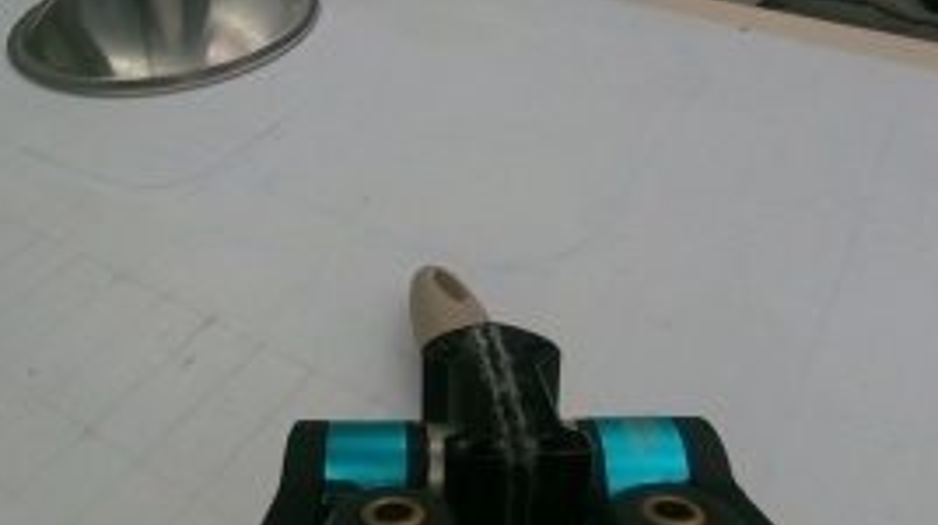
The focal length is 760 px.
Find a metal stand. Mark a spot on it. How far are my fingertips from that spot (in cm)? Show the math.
Where the fingertips would meet: at (465, 421), depth ≈ 11.2 cm
Metal stand: at (176, 22), depth ≈ 34.8 cm
Forward = object depth - fingertip depth = 34.8 - 11.2 = 23.6 cm
Right of the fingertips ≈ -11.4 cm
Down from the fingertips ≈ -16.6 cm
Distance = √(forward² + right² + down²) = √(23.6² + (-11.4)² + (-16.6)²) = 31.0 cm
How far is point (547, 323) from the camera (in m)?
0.218
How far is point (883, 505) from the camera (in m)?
0.174
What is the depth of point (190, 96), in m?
0.316
